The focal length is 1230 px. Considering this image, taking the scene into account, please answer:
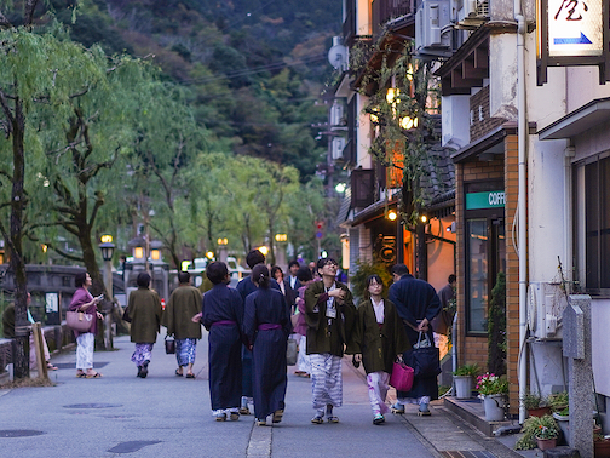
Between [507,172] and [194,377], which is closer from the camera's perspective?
[507,172]

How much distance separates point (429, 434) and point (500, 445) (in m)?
1.32

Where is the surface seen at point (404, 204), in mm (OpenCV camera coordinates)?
(1784, -443, 21903)

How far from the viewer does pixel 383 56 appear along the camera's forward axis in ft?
89.5

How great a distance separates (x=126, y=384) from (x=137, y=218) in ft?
81.8

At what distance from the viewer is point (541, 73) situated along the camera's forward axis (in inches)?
413

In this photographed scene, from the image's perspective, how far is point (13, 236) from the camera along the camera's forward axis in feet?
71.3

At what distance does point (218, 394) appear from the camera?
14.8 metres

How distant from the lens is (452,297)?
20139mm

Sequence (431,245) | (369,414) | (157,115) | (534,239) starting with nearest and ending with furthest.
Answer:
(534,239) → (369,414) → (431,245) → (157,115)

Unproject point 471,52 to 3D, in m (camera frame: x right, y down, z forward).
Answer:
(2.01, -2.12, 14.78)

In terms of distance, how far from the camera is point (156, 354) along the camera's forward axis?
1160 inches

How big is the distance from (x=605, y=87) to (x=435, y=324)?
29.5 ft

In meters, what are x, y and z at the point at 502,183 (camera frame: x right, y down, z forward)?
(2.70, -0.62, 16.72)

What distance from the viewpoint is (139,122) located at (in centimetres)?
3327

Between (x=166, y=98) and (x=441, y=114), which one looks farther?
(x=166, y=98)

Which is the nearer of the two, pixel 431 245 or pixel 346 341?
pixel 346 341

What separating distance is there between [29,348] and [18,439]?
25.6ft

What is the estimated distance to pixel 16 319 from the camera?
21.2 metres

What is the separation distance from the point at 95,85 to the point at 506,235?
11.6m

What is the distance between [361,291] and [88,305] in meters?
5.04

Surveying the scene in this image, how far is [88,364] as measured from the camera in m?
22.3

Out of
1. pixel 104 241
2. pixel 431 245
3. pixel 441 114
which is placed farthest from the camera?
pixel 104 241
